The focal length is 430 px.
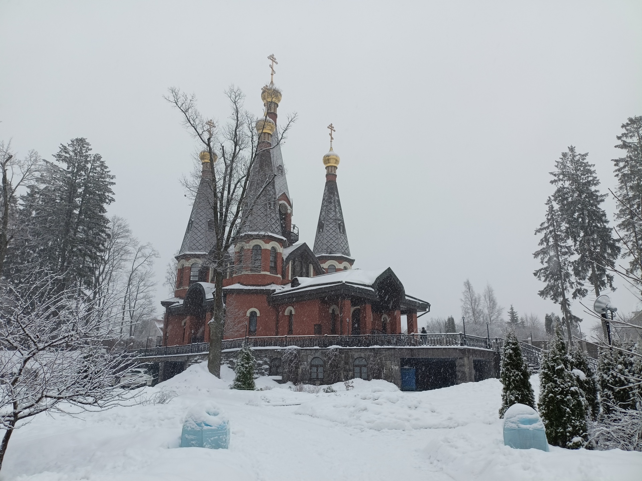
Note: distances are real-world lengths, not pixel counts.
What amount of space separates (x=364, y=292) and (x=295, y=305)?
4750 mm

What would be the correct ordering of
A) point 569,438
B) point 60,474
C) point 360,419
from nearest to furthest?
point 60,474 < point 569,438 < point 360,419

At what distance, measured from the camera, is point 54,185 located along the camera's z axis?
27578mm

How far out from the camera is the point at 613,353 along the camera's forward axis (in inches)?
331

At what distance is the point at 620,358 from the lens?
8.30m

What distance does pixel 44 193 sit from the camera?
84.8 feet

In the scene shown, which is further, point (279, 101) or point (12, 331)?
point (279, 101)

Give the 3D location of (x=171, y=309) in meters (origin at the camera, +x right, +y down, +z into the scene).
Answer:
(-11.66, 5.39, 33.72)

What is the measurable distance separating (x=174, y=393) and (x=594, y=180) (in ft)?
94.5

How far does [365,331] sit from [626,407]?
1611 centimetres

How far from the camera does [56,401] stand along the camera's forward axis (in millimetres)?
5668

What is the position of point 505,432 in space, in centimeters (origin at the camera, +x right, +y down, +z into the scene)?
(289, 302, 679)

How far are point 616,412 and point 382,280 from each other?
57.9 feet

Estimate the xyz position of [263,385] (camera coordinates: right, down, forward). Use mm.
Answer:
(-2680, 6815, 20297)

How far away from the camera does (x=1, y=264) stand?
2014 cm

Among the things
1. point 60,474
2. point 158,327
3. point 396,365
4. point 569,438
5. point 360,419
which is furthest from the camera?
point 158,327

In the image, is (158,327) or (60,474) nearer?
(60,474)

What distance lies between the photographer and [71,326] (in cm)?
629

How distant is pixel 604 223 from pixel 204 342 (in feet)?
91.0

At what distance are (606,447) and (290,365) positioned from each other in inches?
624

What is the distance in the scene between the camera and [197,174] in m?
20.4

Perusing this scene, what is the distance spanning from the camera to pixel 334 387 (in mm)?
18016
